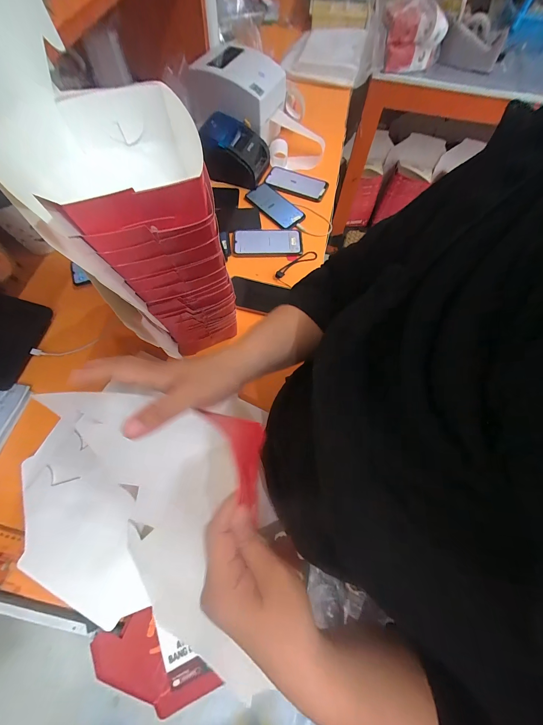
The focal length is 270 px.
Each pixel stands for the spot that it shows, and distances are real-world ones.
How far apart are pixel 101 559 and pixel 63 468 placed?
151 millimetres

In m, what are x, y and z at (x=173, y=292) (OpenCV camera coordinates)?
(-0.129, -0.092, 0.360)

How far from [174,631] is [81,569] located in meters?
0.15

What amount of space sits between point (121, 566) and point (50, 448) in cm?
21.7

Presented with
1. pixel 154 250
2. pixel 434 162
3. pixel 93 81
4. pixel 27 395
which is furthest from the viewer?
pixel 434 162

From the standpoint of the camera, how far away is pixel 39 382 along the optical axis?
0.52 metres

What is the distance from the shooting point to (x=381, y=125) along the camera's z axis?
1263 mm

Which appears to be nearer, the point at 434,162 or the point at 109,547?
the point at 109,547

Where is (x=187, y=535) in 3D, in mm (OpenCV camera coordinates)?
(-104, 214, 340)

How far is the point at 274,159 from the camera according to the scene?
2.576 ft

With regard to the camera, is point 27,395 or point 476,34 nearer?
point 27,395

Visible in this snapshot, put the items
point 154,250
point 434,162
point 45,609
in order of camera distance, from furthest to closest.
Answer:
1. point 434,162
2. point 45,609
3. point 154,250

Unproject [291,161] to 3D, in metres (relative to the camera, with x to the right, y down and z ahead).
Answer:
(0.058, -0.575, 0.787)

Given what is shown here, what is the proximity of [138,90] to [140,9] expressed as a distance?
1.769 feet

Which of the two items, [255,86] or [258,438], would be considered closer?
[258,438]

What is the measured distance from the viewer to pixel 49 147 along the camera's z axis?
1.057ft

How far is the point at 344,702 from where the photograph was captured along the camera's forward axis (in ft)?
0.63

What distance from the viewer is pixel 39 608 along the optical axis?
1.297ft

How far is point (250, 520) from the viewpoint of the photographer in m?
0.22

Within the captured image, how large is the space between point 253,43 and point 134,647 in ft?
4.74

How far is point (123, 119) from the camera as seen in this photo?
1.038ft

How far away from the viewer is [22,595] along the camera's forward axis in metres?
0.40

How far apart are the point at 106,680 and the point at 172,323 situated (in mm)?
480
